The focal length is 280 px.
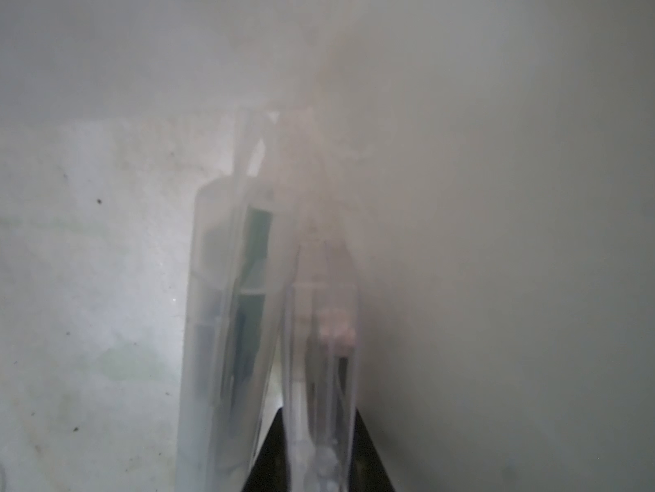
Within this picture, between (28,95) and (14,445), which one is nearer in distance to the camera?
(28,95)

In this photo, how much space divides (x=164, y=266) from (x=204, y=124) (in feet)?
0.14

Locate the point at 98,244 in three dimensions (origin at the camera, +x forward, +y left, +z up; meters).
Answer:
(0.085, 0.073, 0.000)

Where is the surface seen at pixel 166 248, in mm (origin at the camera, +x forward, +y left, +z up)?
(87, 52, -1)

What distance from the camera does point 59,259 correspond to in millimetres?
85

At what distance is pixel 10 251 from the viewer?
0.273 feet

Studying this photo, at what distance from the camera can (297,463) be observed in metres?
0.07

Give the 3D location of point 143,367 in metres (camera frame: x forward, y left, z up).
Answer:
(0.094, 0.066, -0.040)

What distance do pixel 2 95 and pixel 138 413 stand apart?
4.04 inches

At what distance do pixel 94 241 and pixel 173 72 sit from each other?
0.05 m

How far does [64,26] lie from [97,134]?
25mm

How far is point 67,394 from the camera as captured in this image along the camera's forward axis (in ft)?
0.31

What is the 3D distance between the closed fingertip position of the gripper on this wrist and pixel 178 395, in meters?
0.05

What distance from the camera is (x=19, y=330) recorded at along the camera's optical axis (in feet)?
0.29

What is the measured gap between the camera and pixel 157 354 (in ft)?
0.30

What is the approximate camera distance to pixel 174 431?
0.10 metres

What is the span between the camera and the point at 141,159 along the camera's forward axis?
0.269 feet

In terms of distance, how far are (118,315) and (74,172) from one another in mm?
44

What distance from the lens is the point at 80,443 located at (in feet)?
0.32

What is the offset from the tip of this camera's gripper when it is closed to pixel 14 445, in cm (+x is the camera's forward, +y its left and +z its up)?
(0.2, 11.5, -1.6)

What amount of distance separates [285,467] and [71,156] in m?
0.10
